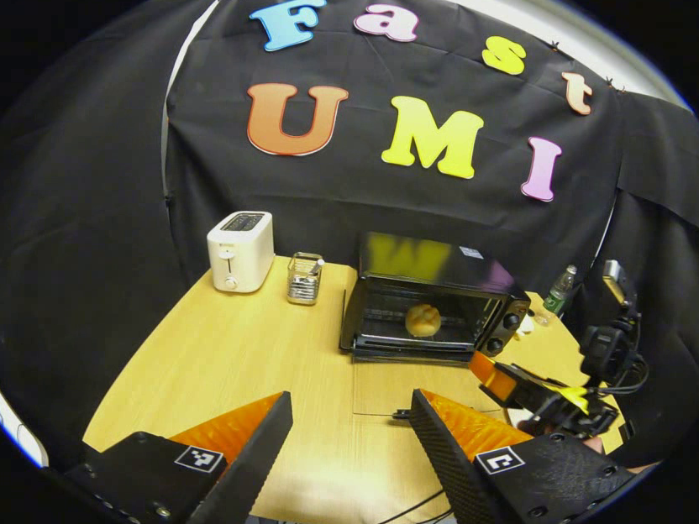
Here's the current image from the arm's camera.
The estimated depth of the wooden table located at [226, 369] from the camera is 15 in.
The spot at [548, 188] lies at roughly 31 in from the camera.
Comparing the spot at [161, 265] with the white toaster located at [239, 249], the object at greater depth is the spot at [161, 265].
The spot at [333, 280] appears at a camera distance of 28 in.
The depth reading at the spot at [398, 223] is 34 in.
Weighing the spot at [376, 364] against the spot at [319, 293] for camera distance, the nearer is the spot at [376, 364].
